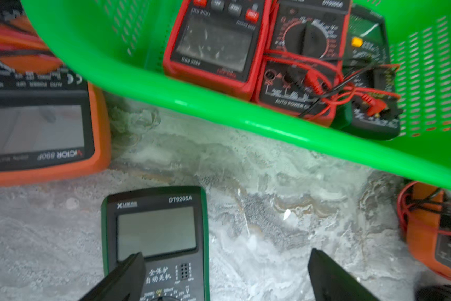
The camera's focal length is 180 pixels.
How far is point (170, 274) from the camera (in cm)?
14.3
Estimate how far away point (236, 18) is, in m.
0.150
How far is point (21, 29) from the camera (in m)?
0.126
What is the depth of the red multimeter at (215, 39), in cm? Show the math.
True size ≈ 7.6 cm
Opposite edges: (173, 29), (263, 50)
Size in the image = sqrt((263 - 173)^2 + (50 - 29)^2) = 92 px
Depth = focal length * true size / size in the image = 180 * 7.6 / 92 = 14.9 cm
